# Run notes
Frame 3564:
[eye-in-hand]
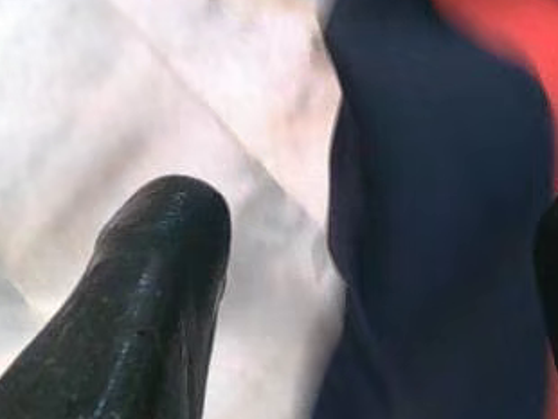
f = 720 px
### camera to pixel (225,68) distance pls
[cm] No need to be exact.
97 centimetres

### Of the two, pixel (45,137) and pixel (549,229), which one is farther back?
pixel (45,137)

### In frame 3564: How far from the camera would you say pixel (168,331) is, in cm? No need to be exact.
7 centimetres

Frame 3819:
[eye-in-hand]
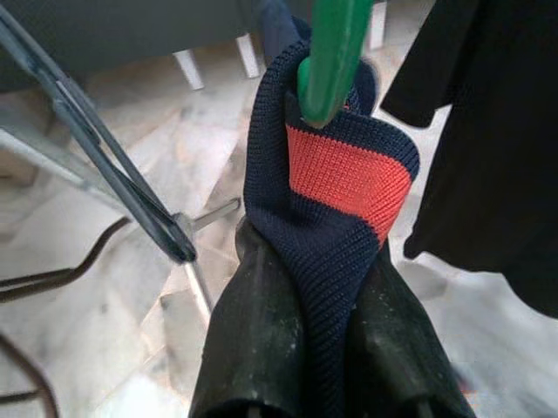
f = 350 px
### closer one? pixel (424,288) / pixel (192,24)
pixel (424,288)

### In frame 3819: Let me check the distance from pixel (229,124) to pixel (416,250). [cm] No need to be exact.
62 centimetres

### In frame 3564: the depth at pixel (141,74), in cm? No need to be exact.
96 centimetres

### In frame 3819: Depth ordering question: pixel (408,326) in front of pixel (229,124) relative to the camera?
yes

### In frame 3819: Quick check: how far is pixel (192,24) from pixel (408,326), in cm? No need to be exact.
96 centimetres

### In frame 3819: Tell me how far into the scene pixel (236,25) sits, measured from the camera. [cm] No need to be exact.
87 centimetres

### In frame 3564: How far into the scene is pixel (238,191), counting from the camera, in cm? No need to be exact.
90 centimetres

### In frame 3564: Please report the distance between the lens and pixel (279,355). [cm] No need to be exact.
83 centimetres

